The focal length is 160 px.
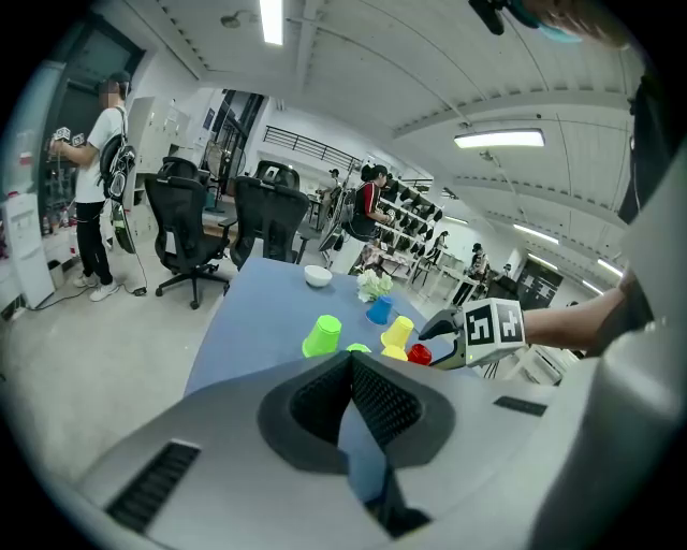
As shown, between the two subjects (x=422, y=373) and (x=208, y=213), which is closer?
(x=422, y=373)

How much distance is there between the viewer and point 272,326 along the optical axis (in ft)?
1.092

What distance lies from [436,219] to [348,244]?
2.285 meters

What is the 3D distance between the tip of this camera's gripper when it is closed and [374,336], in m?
0.344

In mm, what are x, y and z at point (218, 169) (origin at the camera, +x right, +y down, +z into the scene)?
(-3000, -2412, 2771)

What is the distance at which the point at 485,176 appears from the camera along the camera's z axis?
2442 mm

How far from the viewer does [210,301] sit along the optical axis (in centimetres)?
114.7

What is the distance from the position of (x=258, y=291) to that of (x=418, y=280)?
4259 mm

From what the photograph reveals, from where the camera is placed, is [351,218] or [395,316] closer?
[395,316]

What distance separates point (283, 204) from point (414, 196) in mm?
2603

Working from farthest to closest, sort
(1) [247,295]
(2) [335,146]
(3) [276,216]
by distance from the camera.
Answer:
(2) [335,146], (3) [276,216], (1) [247,295]

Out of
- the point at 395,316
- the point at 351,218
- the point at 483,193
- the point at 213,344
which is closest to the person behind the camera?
the point at 213,344

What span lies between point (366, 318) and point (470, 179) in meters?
4.228

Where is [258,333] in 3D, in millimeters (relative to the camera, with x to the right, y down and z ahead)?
(-186, 125, 299)

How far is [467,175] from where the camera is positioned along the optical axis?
2819mm

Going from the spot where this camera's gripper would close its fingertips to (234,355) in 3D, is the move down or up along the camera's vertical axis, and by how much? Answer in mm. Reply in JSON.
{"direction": "down", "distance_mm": 91}

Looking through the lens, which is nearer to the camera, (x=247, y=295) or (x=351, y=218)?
(x=247, y=295)

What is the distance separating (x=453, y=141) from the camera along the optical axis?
1.947 metres

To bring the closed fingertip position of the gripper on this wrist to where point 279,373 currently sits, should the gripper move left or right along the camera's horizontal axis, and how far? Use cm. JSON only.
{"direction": "left", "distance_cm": 4.2}

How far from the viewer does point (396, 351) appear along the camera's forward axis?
0.281 metres

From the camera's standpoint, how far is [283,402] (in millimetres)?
47

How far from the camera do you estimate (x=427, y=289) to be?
380.3 centimetres

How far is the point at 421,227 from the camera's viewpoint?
305.7cm

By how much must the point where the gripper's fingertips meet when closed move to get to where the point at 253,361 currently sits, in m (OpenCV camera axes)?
(-0.173, 0.102, 0.130)

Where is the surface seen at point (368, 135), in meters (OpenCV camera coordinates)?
(0.400, -2.645, 2.556)

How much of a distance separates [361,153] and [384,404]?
6.100 metres

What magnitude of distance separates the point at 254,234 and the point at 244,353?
3.236ft
